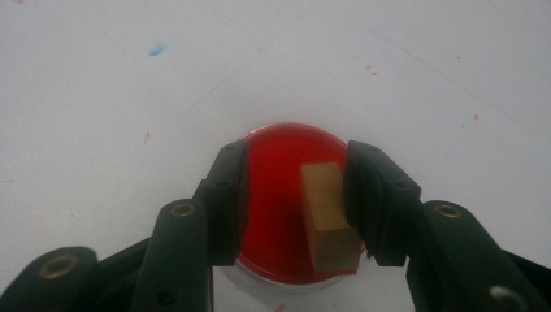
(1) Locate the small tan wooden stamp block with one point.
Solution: [329, 217]
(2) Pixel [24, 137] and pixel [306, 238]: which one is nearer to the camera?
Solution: Pixel [306, 238]
